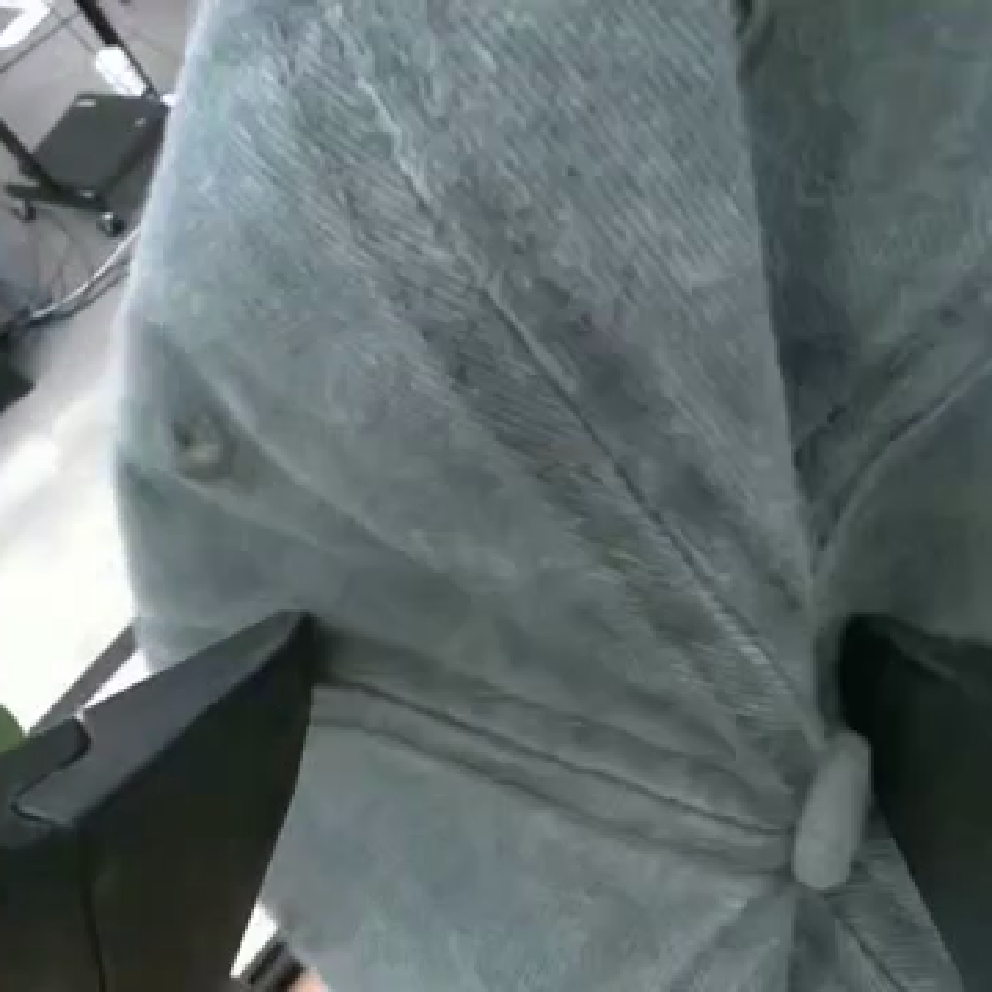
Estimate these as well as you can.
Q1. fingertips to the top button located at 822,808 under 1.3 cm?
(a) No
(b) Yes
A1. a

